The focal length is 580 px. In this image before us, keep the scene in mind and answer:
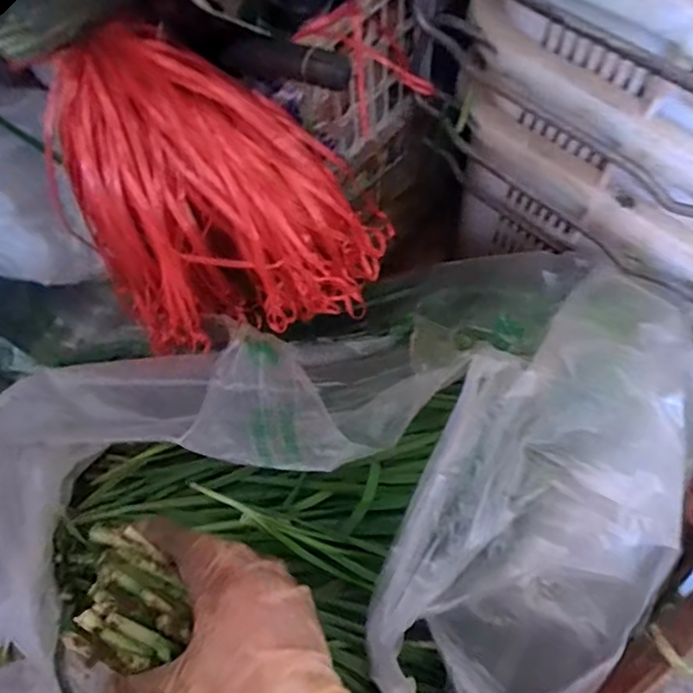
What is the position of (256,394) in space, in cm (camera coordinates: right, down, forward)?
(-6.6, 3.5, 42.7)

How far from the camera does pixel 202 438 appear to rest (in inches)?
15.61

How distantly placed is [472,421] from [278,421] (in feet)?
0.505

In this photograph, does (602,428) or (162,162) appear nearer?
(602,428)

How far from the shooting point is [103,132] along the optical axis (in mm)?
405

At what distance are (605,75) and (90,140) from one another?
367mm

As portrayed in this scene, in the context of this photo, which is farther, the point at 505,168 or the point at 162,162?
the point at 505,168

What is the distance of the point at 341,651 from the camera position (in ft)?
1.152

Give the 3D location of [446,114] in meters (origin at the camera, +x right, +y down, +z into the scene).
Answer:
(0.090, -0.207, 0.521)

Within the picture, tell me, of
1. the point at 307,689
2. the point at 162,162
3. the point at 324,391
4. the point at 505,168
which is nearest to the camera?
the point at 307,689

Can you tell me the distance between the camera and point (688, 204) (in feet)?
1.354

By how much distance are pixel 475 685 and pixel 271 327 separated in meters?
0.292

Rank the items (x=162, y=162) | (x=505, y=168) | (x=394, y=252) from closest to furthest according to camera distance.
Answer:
1. (x=162, y=162)
2. (x=505, y=168)
3. (x=394, y=252)

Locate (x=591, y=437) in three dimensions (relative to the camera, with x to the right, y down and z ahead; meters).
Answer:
(0.134, 0.050, 0.319)

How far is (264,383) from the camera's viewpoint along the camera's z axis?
43.3 cm

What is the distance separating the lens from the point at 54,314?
0.638 metres

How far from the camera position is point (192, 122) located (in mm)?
388

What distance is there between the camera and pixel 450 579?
33.5cm

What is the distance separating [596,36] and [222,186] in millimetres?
249

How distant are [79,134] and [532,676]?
0.497 m

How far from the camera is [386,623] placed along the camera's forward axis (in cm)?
33.6

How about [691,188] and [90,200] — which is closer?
[691,188]

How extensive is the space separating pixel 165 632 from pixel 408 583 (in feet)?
0.447
